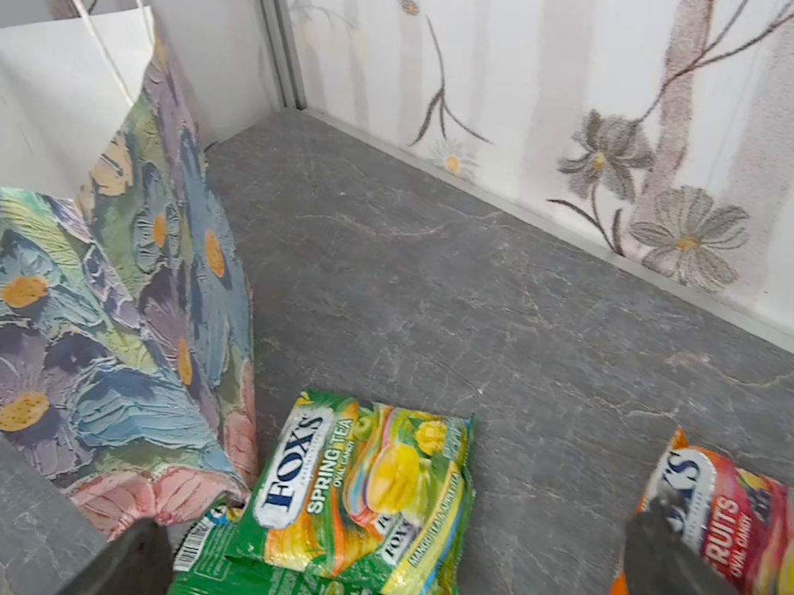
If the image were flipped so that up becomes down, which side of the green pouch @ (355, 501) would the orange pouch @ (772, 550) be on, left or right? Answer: Right.
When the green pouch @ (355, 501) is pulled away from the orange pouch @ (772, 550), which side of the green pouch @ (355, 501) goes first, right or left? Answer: Left.
